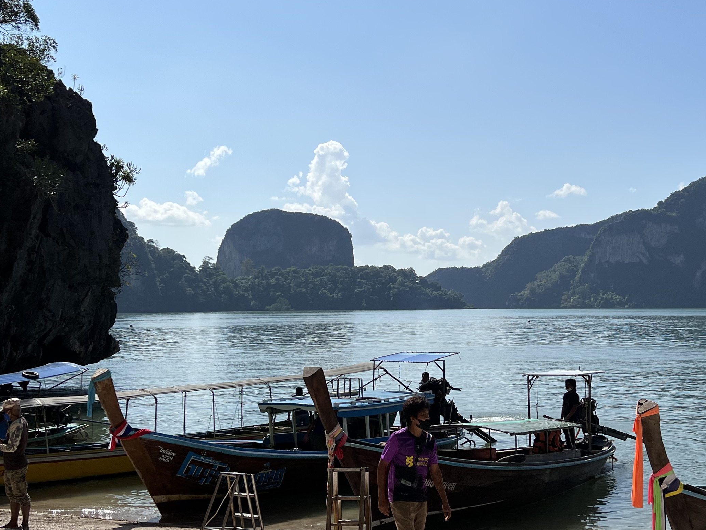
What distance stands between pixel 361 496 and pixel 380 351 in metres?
60.4

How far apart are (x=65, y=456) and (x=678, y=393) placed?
31.4 meters

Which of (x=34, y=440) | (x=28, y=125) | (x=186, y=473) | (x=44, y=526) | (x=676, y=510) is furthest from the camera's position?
(x=28, y=125)

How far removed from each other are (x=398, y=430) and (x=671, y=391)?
38.0 m

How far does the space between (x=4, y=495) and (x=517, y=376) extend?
1489 inches

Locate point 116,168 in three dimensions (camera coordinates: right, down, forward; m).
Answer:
(-13.80, -5.71, 48.00)

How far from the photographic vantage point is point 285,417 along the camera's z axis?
26.3 m

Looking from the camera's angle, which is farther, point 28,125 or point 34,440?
point 28,125

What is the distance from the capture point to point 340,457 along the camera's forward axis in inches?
492

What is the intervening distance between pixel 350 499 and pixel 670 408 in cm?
2739

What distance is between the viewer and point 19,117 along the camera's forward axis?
1400 inches

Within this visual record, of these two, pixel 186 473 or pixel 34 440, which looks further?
pixel 34 440

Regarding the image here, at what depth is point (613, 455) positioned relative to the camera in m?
20.9

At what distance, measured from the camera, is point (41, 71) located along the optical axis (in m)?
38.5

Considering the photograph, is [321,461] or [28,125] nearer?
[321,461]

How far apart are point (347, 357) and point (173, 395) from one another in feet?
69.9

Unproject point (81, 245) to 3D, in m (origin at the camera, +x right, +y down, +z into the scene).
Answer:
(-13.64, -1.02, 41.55)

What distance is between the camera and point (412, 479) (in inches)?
321

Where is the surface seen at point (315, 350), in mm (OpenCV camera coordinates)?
(-3307, 7767, 73855)

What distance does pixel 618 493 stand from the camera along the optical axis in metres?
19.7

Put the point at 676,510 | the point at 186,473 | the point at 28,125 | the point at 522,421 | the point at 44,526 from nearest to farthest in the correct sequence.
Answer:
the point at 676,510 → the point at 44,526 → the point at 186,473 → the point at 522,421 → the point at 28,125

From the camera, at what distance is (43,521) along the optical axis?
1445 cm

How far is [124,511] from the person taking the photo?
17.8 meters
